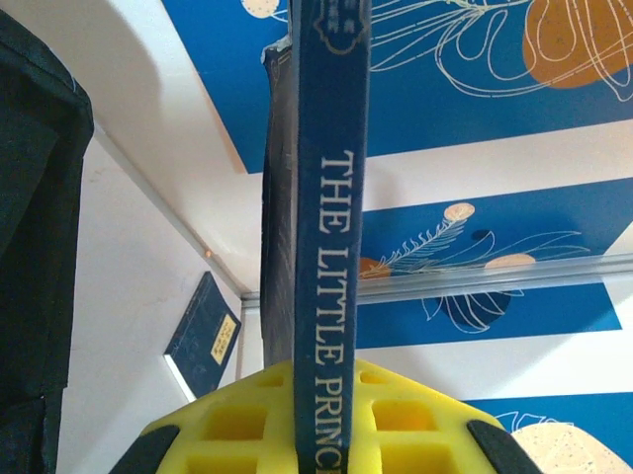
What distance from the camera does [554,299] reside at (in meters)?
0.778

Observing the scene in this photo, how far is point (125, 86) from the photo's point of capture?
422mm

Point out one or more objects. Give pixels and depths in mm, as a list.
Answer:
- backpack (35, 218): 244 mm
- book (331, 197): 51 mm

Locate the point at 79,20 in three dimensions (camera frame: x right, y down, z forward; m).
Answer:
(-0.222, -0.203, 0.360)

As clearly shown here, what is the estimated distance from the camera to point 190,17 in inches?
14.31

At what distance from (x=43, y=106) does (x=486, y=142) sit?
1.568 ft

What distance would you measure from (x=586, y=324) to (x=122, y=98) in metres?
0.865

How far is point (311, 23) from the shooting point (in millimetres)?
45

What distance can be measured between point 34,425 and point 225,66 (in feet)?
1.151

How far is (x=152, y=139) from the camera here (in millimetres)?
488

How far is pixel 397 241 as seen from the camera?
0.714 m

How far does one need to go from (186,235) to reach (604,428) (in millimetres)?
777

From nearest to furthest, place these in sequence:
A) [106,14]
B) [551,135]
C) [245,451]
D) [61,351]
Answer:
[245,451], [61,351], [106,14], [551,135]

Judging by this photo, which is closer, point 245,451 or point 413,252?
point 245,451

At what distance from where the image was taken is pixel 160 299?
52.1 centimetres

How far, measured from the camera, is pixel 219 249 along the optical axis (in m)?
0.716

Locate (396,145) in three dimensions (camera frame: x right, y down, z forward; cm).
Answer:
(10.4, -11.9, 51.1)
